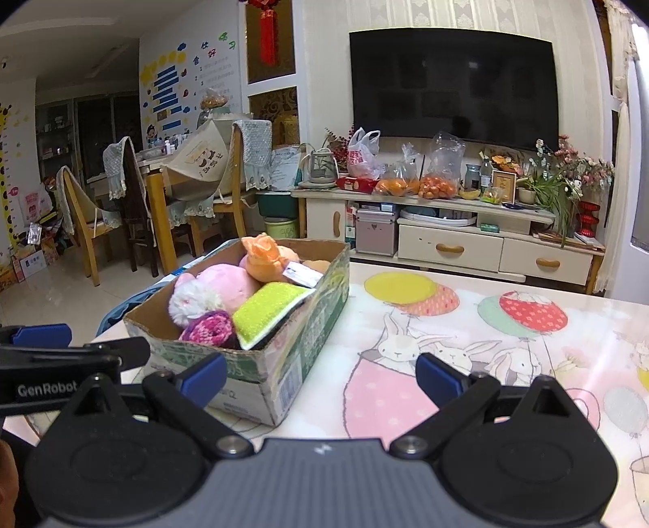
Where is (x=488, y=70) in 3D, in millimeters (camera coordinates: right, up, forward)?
(811, 1056, 1052)

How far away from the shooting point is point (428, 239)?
1.313 meters

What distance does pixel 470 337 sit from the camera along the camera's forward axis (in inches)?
14.75

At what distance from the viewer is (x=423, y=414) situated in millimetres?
274

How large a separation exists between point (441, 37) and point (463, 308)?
1.474m

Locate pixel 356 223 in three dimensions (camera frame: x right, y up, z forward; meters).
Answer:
(0.146, 0.285, 1.418)

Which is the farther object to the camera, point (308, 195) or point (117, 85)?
point (117, 85)

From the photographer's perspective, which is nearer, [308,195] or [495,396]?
[495,396]

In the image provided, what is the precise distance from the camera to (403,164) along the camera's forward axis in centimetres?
124.8

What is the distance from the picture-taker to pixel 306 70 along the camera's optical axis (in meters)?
1.442

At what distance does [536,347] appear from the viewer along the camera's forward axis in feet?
1.103

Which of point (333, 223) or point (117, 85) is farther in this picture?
point (117, 85)

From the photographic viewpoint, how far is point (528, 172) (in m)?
1.206

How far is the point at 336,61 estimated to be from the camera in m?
1.358

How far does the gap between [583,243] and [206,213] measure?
1.959 meters

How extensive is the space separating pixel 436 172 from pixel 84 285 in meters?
2.152

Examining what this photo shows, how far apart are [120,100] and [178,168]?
3354 mm

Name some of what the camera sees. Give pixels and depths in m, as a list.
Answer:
- table [467, 325]: 0.401 m
